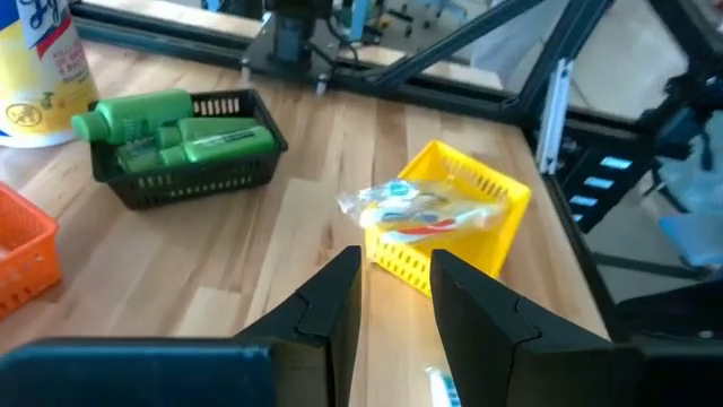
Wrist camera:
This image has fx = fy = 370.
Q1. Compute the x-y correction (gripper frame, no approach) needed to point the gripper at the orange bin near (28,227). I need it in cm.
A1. Left by 24.7 cm / down by 4.6 cm.

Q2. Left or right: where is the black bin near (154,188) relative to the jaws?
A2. Left.

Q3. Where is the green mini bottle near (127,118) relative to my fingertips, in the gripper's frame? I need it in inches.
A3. Left by 8.3 in / up by 0.8 in / forward by 8.5 in.

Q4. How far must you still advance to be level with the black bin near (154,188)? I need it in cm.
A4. 19.9 cm.

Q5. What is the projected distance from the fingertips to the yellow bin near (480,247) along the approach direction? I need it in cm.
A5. 23.3 cm.

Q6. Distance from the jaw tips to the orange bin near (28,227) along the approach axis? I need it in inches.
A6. 5.4 in.

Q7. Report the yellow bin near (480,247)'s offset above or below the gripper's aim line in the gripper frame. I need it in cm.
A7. Down by 10.7 cm.

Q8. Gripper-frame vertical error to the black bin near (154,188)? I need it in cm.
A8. Down by 3.6 cm.

